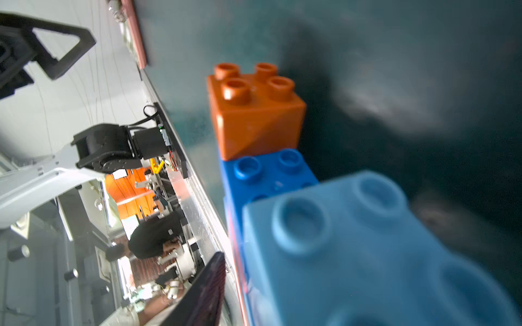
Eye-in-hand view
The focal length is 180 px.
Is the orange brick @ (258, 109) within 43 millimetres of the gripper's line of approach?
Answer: no
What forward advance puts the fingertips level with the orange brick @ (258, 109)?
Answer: 0.6 centimetres
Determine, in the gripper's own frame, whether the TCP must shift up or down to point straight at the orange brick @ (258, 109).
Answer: up
